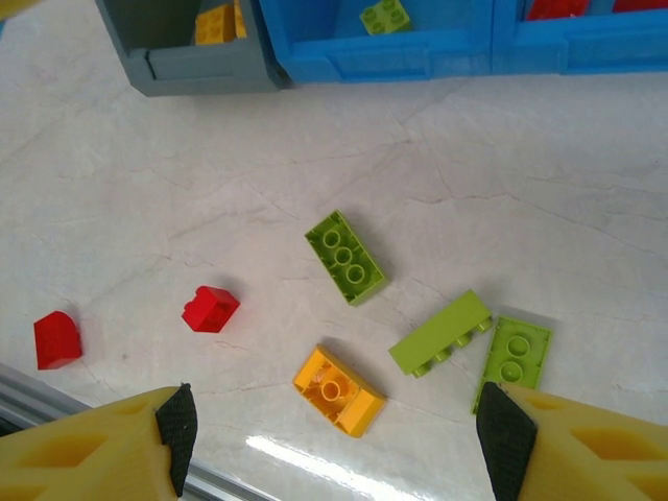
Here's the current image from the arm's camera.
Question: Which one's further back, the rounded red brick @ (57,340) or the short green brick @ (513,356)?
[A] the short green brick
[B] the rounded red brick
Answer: [B] the rounded red brick

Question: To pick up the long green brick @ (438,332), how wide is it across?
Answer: 2.1cm

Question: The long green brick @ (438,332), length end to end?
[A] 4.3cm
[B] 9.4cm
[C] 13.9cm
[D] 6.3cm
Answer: [D] 6.3cm

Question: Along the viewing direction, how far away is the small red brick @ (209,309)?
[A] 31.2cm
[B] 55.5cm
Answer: [A] 31.2cm

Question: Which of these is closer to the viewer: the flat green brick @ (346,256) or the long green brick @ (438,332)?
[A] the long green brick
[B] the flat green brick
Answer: [A] the long green brick

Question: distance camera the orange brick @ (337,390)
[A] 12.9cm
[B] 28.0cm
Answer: [B] 28.0cm

